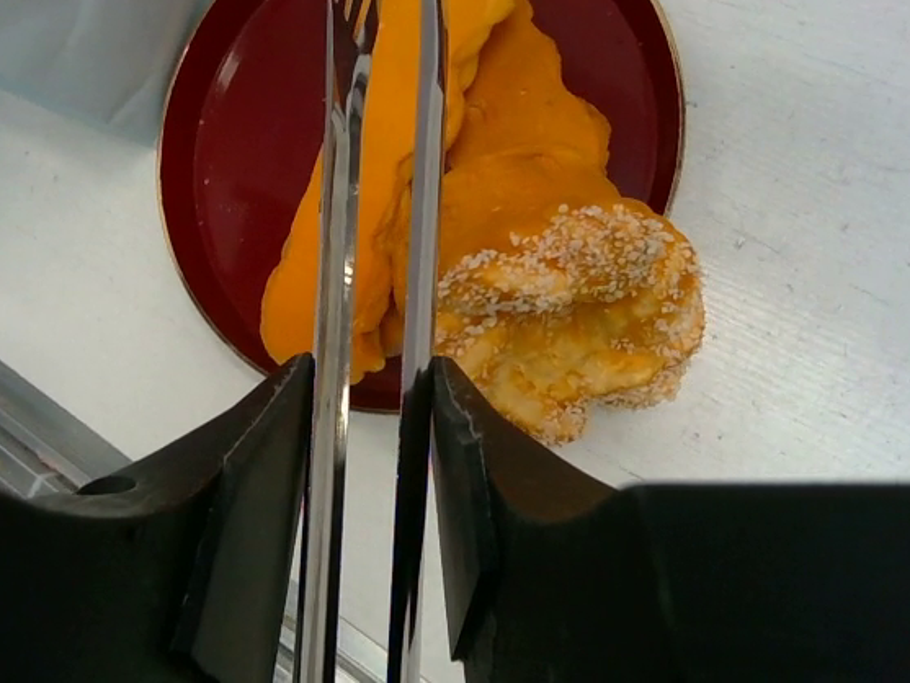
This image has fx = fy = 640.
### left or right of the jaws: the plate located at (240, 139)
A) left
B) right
A

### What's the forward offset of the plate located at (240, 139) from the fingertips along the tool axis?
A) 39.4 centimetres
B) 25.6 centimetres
B

